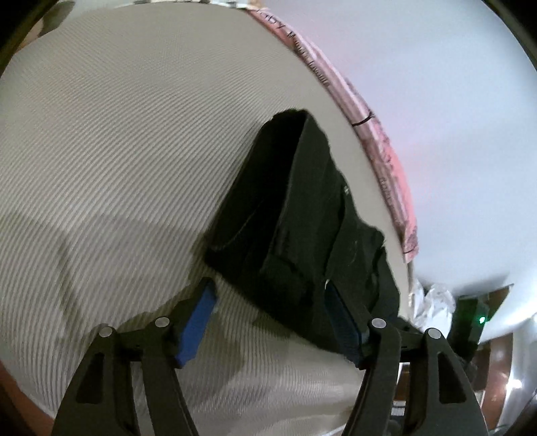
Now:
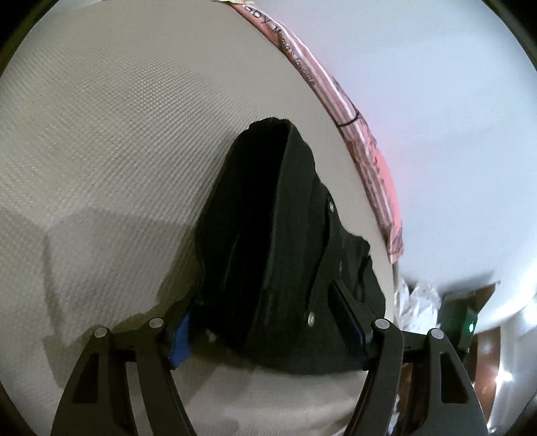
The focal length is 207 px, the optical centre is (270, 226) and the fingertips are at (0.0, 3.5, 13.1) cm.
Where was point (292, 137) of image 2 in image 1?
[309, 121]
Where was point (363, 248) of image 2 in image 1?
[377, 239]
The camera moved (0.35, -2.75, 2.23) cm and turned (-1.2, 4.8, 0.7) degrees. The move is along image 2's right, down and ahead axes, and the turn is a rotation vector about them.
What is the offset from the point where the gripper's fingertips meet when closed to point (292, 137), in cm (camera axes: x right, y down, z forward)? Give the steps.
Same point in image 1: (309, 121)
Lens distortion: too large to triangulate
Estimated depth ≈ 12.4 cm
Right of the camera ≈ 1.4 cm
Down from the camera ≈ -5.7 cm
Offset = (right, down, depth) - fingertips = (1.4, -5.7, 12.4) - (0.0, 3.5, 13.1) = (1.4, -9.2, -0.7) cm
If I closed now, would that point be between the fingertips? no
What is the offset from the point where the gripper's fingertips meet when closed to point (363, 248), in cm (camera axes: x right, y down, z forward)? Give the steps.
Same point in image 1: (377, 239)
Lens distortion: too large to triangulate
Estimated depth ≈ 33.2 cm
Right of the camera ≈ 16.2 cm
Down from the camera ≈ 3.9 cm
Offset = (right, down, depth) - fingertips = (16.2, 3.9, 33.2) - (0.0, 3.5, 13.1) = (16.2, 0.4, 20.1) cm
If I closed now, would that point be between the fingertips? no
